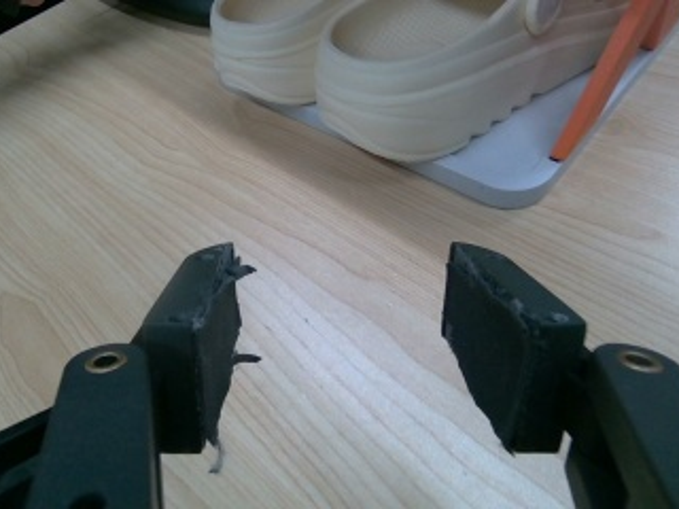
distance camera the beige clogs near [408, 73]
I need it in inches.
About 8.0in.

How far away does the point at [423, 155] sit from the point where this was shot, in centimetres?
About 23.0cm.

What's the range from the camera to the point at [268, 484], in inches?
About 6.6in.

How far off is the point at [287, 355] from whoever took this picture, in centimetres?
About 19.7cm.

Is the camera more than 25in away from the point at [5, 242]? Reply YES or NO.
NO.

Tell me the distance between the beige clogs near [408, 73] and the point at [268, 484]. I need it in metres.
About 0.176m.

